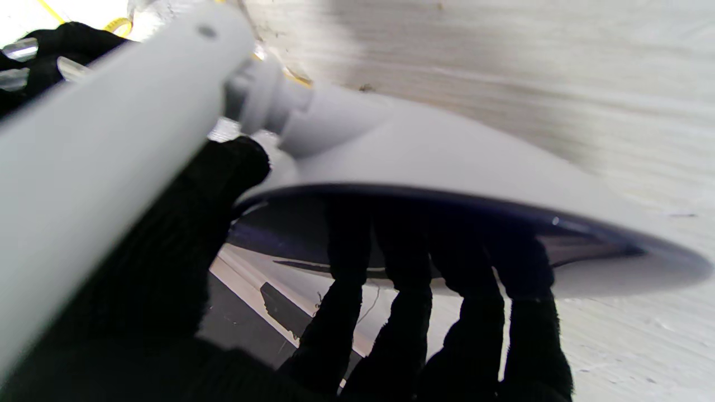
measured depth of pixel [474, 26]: 8.9 centimeters.
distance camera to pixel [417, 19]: 9.7 centimeters.
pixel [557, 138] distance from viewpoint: 9.9 centimeters.
